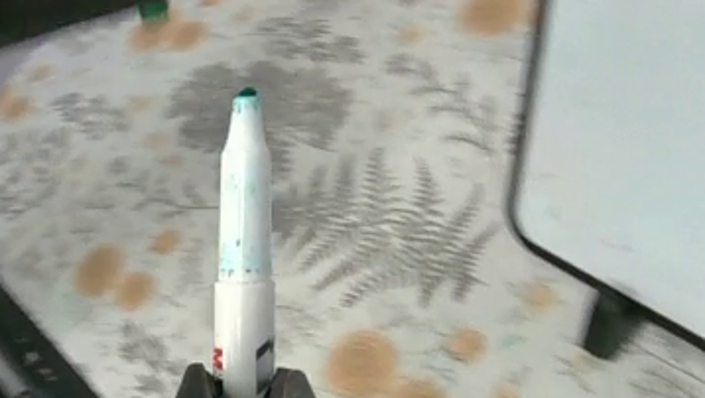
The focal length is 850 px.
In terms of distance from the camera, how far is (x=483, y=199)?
47.5cm

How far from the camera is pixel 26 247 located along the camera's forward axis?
0.609 meters

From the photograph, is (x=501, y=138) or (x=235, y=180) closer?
(x=235, y=180)

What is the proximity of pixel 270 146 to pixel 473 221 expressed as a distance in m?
0.156

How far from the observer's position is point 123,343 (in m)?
0.522

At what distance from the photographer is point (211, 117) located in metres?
0.601

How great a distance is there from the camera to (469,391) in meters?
0.418

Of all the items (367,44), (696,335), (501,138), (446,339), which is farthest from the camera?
(367,44)

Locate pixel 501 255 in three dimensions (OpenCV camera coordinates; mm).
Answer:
(76, 30, 453)

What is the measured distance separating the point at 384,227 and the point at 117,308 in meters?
0.186

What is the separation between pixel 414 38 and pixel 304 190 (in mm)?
122

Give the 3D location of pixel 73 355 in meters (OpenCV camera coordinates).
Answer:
(-0.182, 0.102, 0.533)

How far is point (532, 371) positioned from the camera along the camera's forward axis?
41.2 centimetres

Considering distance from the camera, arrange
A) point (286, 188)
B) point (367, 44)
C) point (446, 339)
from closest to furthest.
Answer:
point (446, 339), point (286, 188), point (367, 44)

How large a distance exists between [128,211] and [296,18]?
0.181 m

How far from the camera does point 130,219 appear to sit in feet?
1.896

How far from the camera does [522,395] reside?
0.407 m

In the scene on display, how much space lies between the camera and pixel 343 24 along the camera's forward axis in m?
0.595

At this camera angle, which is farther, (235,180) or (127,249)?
(127,249)

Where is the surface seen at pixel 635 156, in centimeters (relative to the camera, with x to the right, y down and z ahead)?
(11.4, -1.6, 36.4)

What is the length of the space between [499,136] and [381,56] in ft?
0.364

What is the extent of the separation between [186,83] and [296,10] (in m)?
0.096

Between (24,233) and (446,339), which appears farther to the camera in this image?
(24,233)
